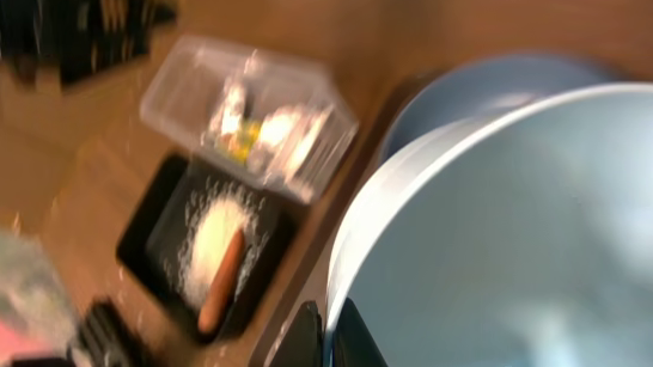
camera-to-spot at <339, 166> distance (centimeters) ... 45.9
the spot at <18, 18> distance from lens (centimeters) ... 22.0
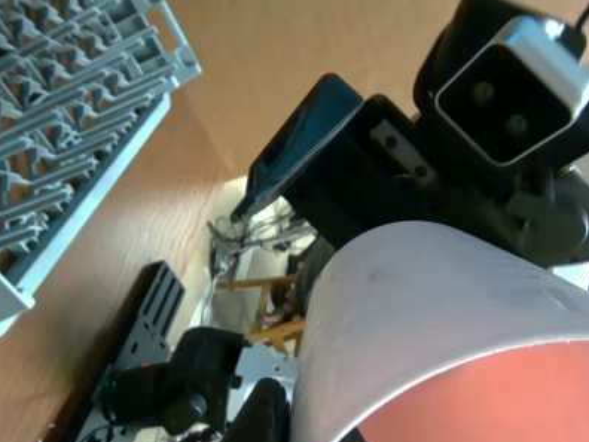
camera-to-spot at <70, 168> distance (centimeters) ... 47.7
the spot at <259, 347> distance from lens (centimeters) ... 46.3
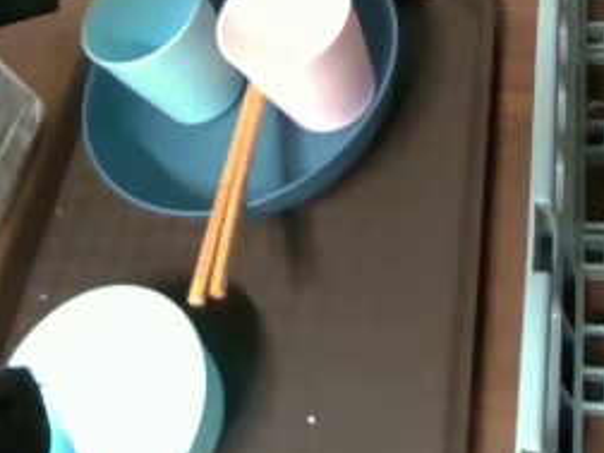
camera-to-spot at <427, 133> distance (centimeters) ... 45.4
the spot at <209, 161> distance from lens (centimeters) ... 50.1
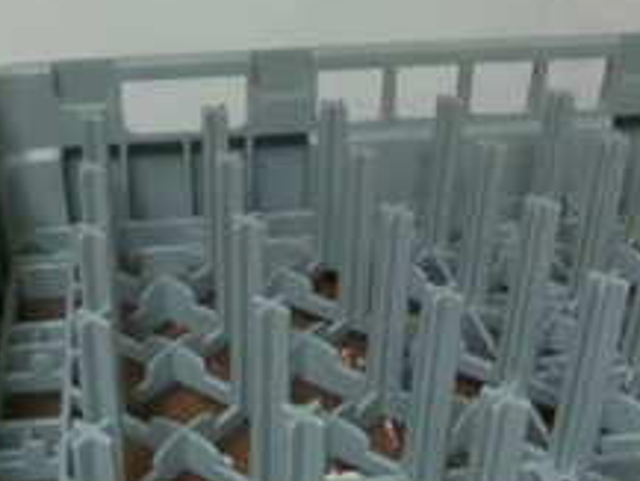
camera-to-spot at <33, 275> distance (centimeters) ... 44.4
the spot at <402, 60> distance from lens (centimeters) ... 47.5
